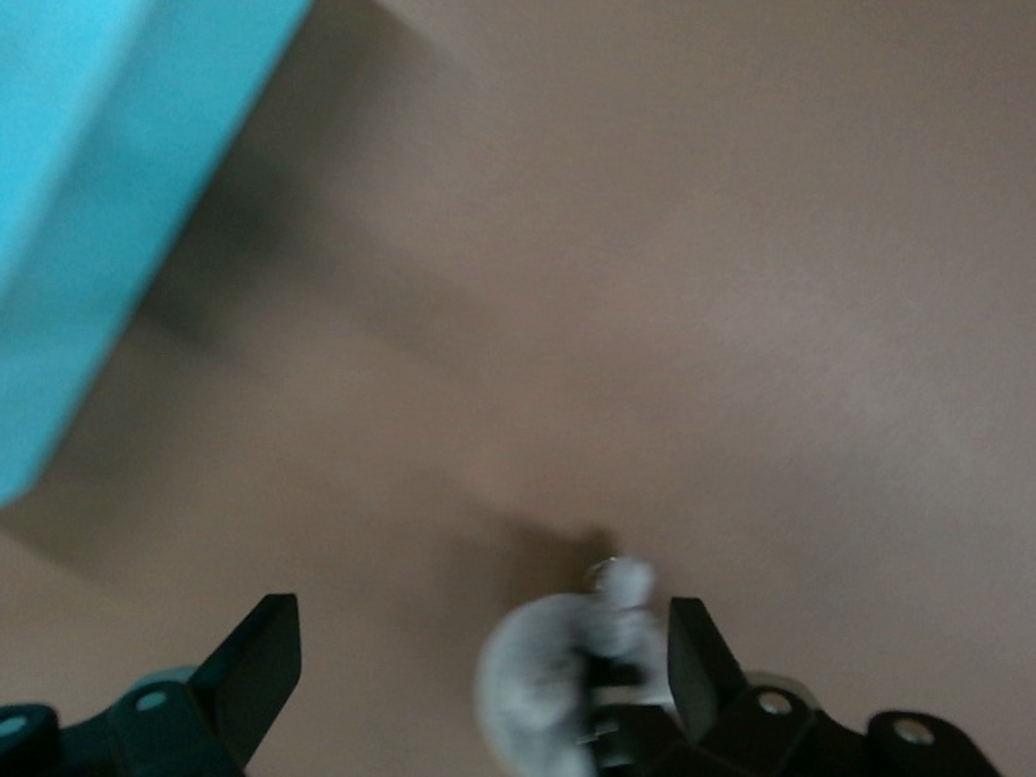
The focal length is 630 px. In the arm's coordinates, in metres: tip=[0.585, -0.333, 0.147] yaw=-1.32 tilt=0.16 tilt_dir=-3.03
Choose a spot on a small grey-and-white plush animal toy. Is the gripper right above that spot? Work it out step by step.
Small grey-and-white plush animal toy: at (523, 713)
Spot straight below the gripper: (508, 445)
Gap right in the image ≈ 0.006 m
Gap up in the image ≈ -0.112 m
Image right, in the arm's axes = (cos(yaw), sin(yaw)) = (cos(-1.32), sin(-1.32)) = (0.248, -0.969)
Image up, in the arm's axes = (-sin(yaw), cos(yaw)) = (0.969, 0.248)
Move = gap right × image right + gap up × image up = 0.006 × (0.248, -0.969) + (-0.112) × (0.969, 0.248) = (-0.107, -0.034) m
New position = tip + move = (0.585, -0.333) + (-0.107, -0.034) = (0.478, -0.367) m
Distance to move = √((-0.107)² + (-0.034)²) = 0.112 m
Lined up (within 0.02 m)? 0.112 ≥ 0.02, so no
